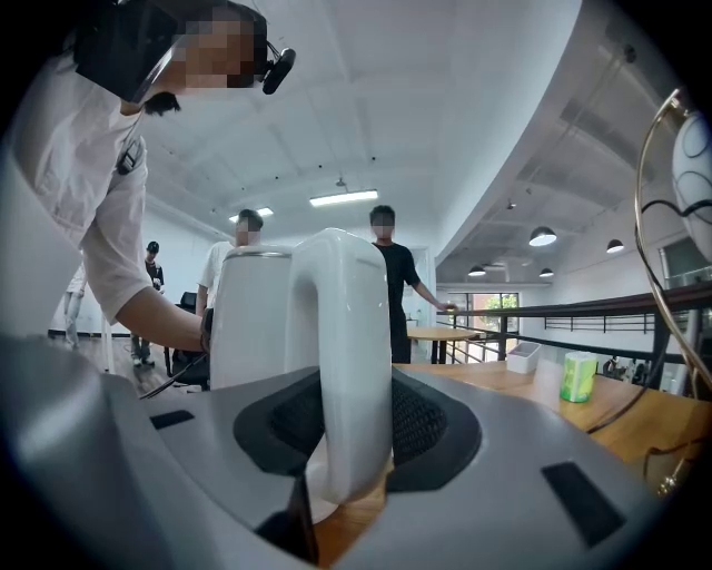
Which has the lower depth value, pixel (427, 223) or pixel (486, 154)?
Pixel (486, 154), by the look of it.
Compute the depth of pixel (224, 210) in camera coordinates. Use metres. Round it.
Roughly 3.9 metres.
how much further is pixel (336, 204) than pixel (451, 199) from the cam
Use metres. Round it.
1.7 metres farther.
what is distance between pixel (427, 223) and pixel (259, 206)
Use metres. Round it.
About 4.3 metres apart.
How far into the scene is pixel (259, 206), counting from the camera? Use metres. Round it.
The depth is 3.9 metres.
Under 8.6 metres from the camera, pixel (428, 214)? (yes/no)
yes
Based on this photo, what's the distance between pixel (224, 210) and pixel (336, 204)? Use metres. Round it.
Just about 3.3 metres.
